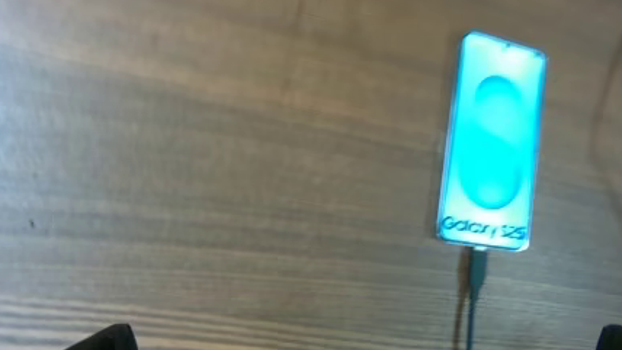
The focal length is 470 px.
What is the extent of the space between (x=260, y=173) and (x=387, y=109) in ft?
0.300

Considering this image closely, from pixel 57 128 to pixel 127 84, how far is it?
41mm

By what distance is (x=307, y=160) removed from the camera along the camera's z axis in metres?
0.289

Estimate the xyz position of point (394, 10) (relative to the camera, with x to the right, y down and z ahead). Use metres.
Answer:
(0.056, -0.109, 0.310)

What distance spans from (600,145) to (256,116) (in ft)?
0.871

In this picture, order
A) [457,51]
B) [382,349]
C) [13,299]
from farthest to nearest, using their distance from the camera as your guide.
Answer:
[457,51] > [382,349] > [13,299]

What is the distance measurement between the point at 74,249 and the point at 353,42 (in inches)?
7.77

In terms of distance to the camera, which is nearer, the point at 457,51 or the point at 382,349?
the point at 382,349

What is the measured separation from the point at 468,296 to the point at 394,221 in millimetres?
76

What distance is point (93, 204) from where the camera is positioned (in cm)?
26.1

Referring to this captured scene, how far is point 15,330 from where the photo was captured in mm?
249

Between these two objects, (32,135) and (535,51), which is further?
(535,51)

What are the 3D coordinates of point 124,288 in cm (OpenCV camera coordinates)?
(-9.8, 6.0, 26.2)

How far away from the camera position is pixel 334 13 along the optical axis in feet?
0.984

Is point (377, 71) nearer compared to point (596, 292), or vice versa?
point (377, 71)

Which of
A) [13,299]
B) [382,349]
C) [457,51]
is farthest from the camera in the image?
[457,51]

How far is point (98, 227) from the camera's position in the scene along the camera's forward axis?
0.856 feet

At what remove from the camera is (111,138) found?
0.871 ft

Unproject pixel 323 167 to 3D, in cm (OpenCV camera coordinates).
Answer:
(0.8, -0.4, 29.1)

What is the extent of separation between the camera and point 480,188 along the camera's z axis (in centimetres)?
30.6

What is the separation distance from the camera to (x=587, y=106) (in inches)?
13.50

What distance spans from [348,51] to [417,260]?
0.142 meters

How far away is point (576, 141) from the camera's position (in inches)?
13.31
